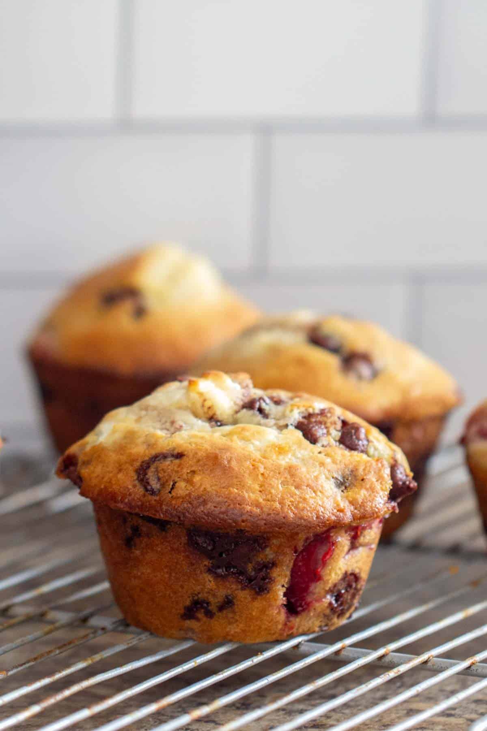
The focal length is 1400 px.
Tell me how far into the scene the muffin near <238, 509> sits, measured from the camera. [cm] Somewhere near 32.1 centimeters.
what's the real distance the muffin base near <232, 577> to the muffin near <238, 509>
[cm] Best guess: 2.2 centimeters.
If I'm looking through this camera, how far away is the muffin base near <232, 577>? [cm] Somewhere near 33.4 centimeters.
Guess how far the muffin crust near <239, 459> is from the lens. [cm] That's 32.9 centimeters.
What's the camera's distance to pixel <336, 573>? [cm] It's about 34.4 centimeters away.
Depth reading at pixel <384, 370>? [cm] It's about 42.2 centimeters away.
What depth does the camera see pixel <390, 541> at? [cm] 44.3 centimeters, roughly.
